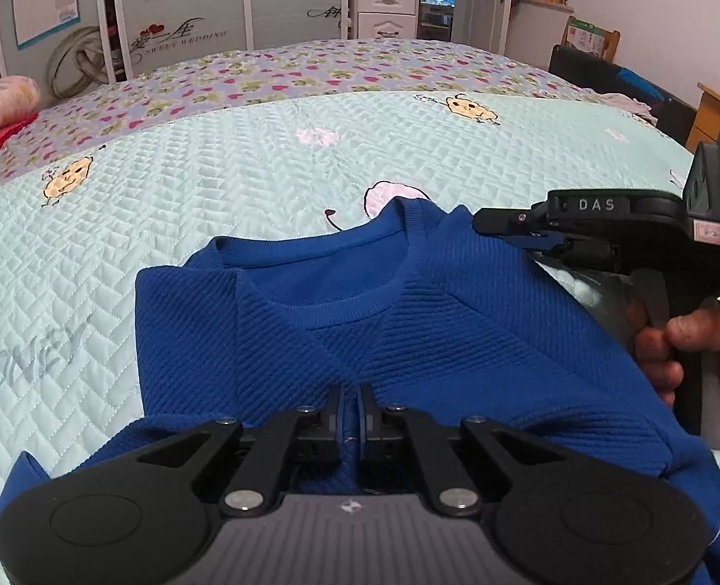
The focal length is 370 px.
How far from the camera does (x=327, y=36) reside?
173.2cm

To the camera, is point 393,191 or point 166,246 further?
point 393,191

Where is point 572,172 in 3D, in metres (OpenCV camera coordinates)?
(0.253, -0.144, 0.363)

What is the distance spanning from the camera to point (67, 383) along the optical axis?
15.9 centimetres

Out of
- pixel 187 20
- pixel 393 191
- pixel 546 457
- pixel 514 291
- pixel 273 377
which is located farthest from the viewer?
pixel 187 20

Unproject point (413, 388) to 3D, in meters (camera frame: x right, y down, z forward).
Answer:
(0.024, 0.042, 0.156)

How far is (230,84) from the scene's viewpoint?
0.60 m

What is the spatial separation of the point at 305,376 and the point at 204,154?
315 millimetres

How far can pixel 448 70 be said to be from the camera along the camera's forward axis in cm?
72.0

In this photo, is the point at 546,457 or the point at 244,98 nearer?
the point at 546,457

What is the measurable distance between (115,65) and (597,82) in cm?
250.8

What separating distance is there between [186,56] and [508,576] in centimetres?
219.3

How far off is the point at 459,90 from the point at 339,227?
20.22 inches

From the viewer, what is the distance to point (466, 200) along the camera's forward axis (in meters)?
0.30

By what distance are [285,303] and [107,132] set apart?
0.57 m

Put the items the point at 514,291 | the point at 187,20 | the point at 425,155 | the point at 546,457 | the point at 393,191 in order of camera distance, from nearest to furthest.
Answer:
the point at 546,457 → the point at 514,291 → the point at 393,191 → the point at 425,155 → the point at 187,20

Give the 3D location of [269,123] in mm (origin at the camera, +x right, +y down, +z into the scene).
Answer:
(-113, -216, 416)

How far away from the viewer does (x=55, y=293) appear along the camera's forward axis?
0.21m

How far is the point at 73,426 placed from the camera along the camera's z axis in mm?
142

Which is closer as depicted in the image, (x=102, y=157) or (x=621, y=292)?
(x=621, y=292)

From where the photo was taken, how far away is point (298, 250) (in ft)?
0.76

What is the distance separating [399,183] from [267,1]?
1941 millimetres

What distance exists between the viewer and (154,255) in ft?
0.77
